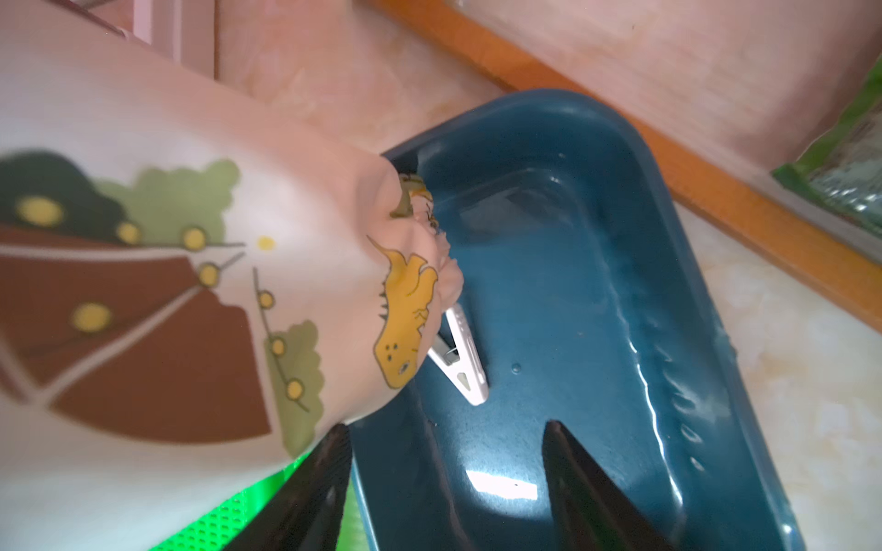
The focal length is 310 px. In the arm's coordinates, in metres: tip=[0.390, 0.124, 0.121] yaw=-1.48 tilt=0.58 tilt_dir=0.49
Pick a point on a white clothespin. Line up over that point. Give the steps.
White clothespin: at (466, 362)
Going straight down, the gripper lands at: (485, 363)
Gap right in the image ≈ -0.010 m
Gap up in the image ≈ 0.003 m
Image right, in the arm's axes = (cos(yaw), sin(yaw)) = (cos(-1.48), sin(-1.48)) = (0.091, -0.996)
Image up, in the arm's axes = (-sin(yaw), cos(yaw)) = (0.996, 0.091)
Move = gap right * image right + gap up * image up = -0.010 * (0.091, -0.996) + 0.003 * (0.996, 0.091) = (0.002, 0.010) m
New position = tip + move = (0.390, 0.124) + (0.002, 0.010) = (0.392, 0.134) m
Distance to move = sqrt(0.002^2 + 0.010^2) = 0.010 m
Already lined up (within 0.02 m)? 0.010 < 0.02, so yes
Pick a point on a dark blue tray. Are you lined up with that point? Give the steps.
Dark blue tray: at (668, 267)
Going straight down, the gripper lands at: (485, 363)
Gap right in the image ≈ 0.082 m
Gap up in the image ≈ 0.053 m
Image right, in the arm's axes = (cos(yaw), sin(yaw)) = (cos(-1.48), sin(-1.48)) = (0.091, -0.996)
Image up, in the arm's axes = (-sin(yaw), cos(yaw)) = (0.996, 0.091)
Move = gap right * image right + gap up * image up = 0.082 * (0.091, -0.996) + 0.053 * (0.996, 0.091) = (0.060, -0.077) m
New position = tip + move = (0.390, 0.124) + (0.060, -0.077) = (0.450, 0.047) m
Distance to move = sqrt(0.060^2 + (-0.077)^2) = 0.098 m
Lined up (within 0.02 m)? 0.098 >= 0.02, so no
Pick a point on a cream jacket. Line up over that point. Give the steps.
Cream jacket: at (287, 190)
Going straight down, the gripper lands at: (485, 363)
Gap right in the image ≈ -0.030 m
Gap up in the image ≈ 0.066 m
Image right, in the arm's axes = (cos(yaw), sin(yaw)) = (cos(-1.48), sin(-1.48)) = (0.091, -0.996)
Image up, in the arm's axes = (-sin(yaw), cos(yaw)) = (0.996, 0.091)
Move = gap right * image right + gap up * image up = -0.030 * (0.091, -0.996) + 0.066 * (0.996, 0.091) = (0.063, 0.036) m
New position = tip + move = (0.390, 0.124) + (0.063, 0.036) = (0.453, 0.160) m
Distance to move = sqrt(0.063^2 + 0.036^2) = 0.073 m
Already lined up (within 0.02 m)? 0.073 >= 0.02, so no
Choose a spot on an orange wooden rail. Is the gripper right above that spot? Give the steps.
Orange wooden rail: at (716, 190)
Going straight down, the gripper lands at: (485, 363)
Gap right in the image ≈ 0.117 m
Gap up in the image ≈ 0.090 m
Image right, in the arm's axes = (cos(yaw), sin(yaw)) = (cos(-1.48), sin(-1.48)) = (0.091, -0.996)
Image up, in the arm's axes = (-sin(yaw), cos(yaw)) = (0.996, 0.091)
Move = gap right * image right + gap up * image up = 0.117 * (0.091, -0.996) + 0.090 * (0.996, 0.091) = (0.100, -0.108) m
New position = tip + move = (0.390, 0.124) + (0.100, -0.108) = (0.490, 0.016) m
Distance to move = sqrt(0.100^2 + (-0.108)^2) = 0.147 m
Lined up (within 0.02 m)? 0.147 >= 0.02, so no
